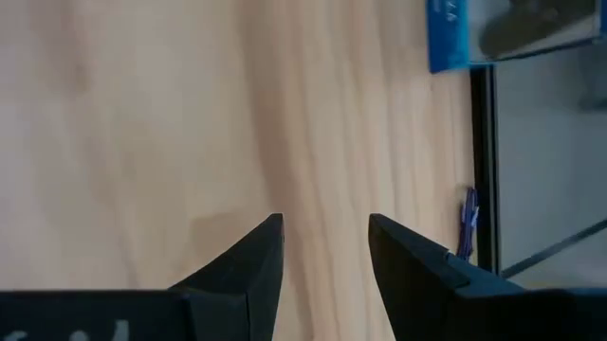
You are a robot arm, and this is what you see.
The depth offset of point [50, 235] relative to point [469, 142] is -17.9cm.
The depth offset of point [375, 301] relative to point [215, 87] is 9.2cm.
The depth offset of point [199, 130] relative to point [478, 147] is -14.3cm.
